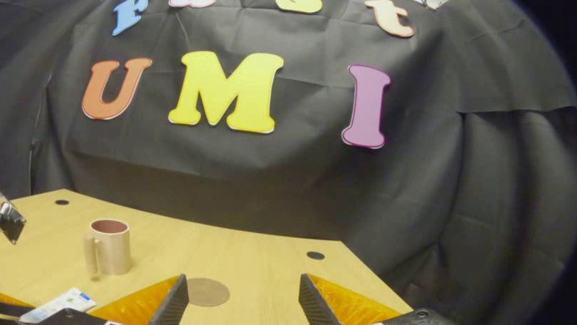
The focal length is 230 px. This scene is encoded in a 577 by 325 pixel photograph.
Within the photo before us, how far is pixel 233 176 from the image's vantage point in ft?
2.251

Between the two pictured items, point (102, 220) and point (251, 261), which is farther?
point (251, 261)

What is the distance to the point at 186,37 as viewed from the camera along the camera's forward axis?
714mm

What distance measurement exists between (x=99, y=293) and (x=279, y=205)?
0.576 metres

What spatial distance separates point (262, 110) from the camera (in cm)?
69.6

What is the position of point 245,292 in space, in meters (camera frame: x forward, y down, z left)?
(0.367, 0.282, 0.073)

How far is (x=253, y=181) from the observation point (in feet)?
2.276

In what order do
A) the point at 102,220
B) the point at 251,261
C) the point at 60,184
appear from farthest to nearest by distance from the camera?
1. the point at 60,184
2. the point at 251,261
3. the point at 102,220

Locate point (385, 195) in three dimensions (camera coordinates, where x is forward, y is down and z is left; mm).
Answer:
(713, 118, -329)

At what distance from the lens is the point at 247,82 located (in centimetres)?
70.2

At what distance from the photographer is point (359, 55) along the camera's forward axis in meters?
0.710

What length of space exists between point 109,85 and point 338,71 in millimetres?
889

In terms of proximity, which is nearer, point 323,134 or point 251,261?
point 251,261

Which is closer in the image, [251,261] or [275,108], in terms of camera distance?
[251,261]

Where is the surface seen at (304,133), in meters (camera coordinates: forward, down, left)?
(0.690, -0.099, -0.049)

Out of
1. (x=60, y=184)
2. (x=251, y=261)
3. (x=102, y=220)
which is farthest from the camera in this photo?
(x=60, y=184)

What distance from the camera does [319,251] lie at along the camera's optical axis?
64.2 cm

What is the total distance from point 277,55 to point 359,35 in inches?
13.67

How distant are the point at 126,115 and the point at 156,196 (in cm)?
36.6

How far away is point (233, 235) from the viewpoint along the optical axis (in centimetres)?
65.8

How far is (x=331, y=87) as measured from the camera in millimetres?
695

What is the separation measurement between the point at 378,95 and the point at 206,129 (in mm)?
570

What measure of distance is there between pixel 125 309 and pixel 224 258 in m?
0.465
